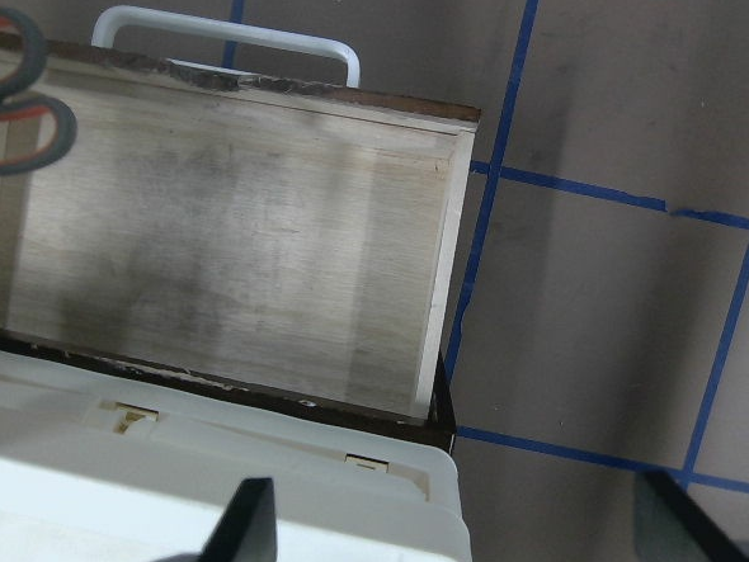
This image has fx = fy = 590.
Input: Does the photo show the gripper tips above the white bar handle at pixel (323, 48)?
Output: No.
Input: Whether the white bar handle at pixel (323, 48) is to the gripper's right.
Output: no
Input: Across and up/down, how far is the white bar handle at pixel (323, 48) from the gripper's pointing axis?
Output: In the gripper frame, pointing the fingers straight at the white bar handle at pixel (323, 48) calls for a shift of 65 mm left and 177 mm up.
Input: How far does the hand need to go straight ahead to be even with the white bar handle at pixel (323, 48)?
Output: Projected onto the approach axis, the distance from the fingertips to the white bar handle at pixel (323, 48) comes to 222 mm.
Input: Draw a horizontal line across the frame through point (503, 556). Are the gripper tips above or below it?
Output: The gripper tips appear above point (503, 556) in the frame.
